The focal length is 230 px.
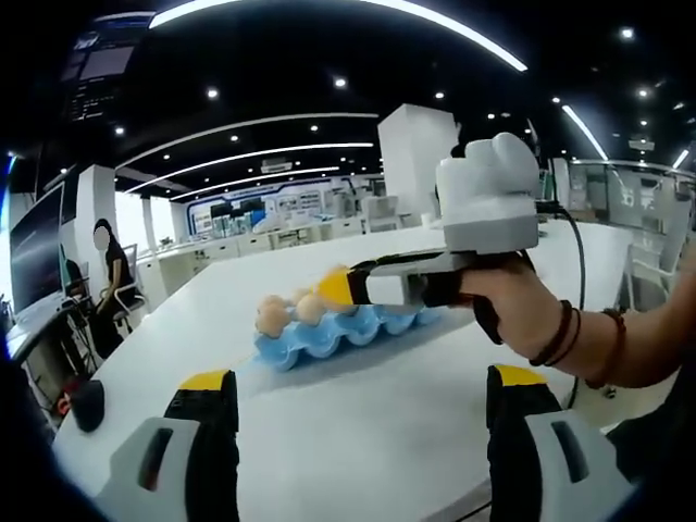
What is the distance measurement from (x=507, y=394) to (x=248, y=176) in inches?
260.85

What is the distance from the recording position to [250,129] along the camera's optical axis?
373.3 cm

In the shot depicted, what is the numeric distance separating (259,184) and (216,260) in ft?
12.091

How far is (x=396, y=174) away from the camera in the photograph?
3943 millimetres

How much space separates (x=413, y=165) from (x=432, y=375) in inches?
146.54

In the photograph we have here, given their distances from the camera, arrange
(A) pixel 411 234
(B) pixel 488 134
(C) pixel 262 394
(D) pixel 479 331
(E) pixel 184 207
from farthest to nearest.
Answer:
1. (E) pixel 184 207
2. (B) pixel 488 134
3. (A) pixel 411 234
4. (D) pixel 479 331
5. (C) pixel 262 394

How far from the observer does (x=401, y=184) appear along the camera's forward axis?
3.839 meters

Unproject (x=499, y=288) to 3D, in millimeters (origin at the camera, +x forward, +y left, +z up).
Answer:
(129, -92, -16)

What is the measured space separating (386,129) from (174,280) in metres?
4.400

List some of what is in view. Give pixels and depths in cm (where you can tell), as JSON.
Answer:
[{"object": "blue egg tray", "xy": [326, 339], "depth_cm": 25.0}, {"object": "eggs", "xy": [272, 315], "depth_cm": 25.6}, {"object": "large white table", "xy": [359, 435], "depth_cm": 14.1}, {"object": "dark mouse", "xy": [87, 405]}]

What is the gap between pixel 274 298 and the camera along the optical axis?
30.7 centimetres

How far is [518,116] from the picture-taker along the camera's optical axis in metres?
3.232

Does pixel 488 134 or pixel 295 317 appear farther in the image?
pixel 488 134

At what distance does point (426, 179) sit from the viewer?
3490 millimetres

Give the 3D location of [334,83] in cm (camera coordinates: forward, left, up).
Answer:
(243.3, 32.2, 246.0)

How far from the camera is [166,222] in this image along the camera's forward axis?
4.599 meters

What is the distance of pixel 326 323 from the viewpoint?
0.262 metres

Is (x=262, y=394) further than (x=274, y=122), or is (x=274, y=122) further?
(x=274, y=122)
